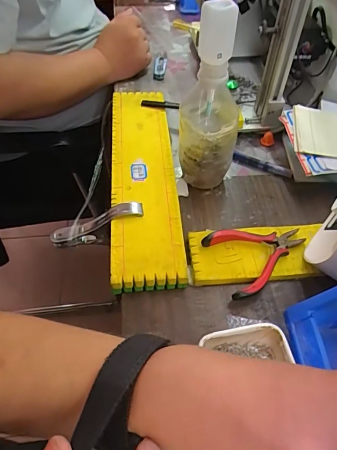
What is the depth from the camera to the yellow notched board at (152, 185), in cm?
47.6
